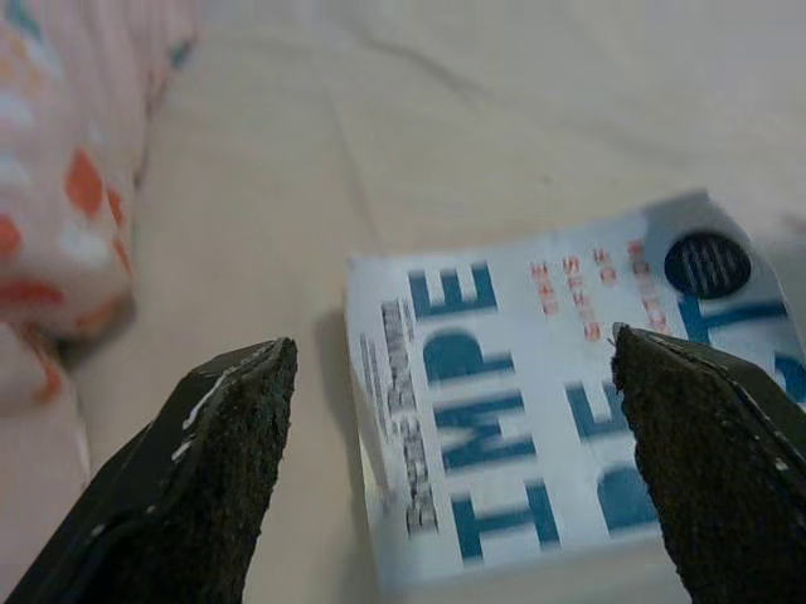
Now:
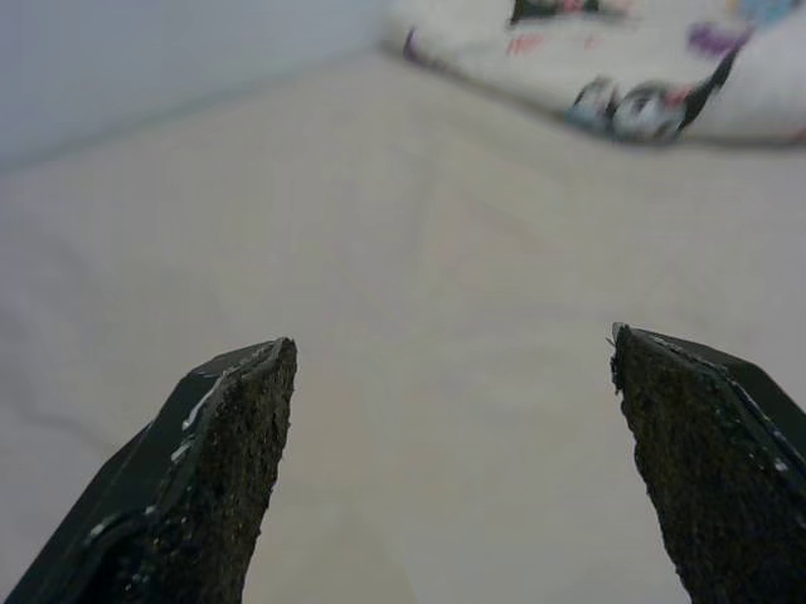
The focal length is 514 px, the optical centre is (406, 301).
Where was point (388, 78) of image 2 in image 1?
out of view
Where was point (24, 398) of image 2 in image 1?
[351, 42]
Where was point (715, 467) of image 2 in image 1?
on the gripper
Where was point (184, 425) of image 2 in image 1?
on the gripper
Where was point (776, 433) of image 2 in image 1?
on the gripper
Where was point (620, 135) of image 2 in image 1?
out of view
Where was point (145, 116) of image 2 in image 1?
out of view
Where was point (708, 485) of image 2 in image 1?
on the gripper
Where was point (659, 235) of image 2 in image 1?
out of view
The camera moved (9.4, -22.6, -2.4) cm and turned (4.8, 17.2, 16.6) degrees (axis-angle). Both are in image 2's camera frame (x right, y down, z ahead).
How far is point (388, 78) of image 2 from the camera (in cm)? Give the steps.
In image 1: out of view, so can't triangulate
Depth by eye ≈ 81.6 cm
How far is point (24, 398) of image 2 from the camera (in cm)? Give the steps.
In image 1: (351, 42)
Lens distortion: small
Without the rotation = (351, 42) rotated by (-4.8, -17.2, -16.6) degrees = (119, 121)
Parallax in y = 121 − 398 = -277 px
Pixels from centre = 121 − 301 = -180 px
Depth = (focal length × move down − pixels from centre × move ahead) / parallax = (514 × (-22.6) − (-180) × (-2.4)) / (-277) = (-11616.4 − 432) / (-277) = -12048.4 / (-277) = 43.5 cm
